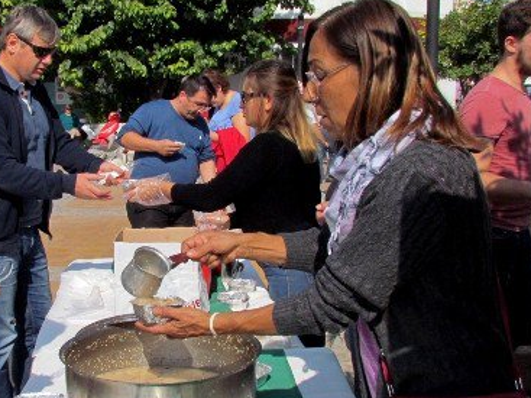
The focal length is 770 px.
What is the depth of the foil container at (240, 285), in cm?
332.0
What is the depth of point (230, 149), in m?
5.750
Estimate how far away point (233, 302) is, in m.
3.113
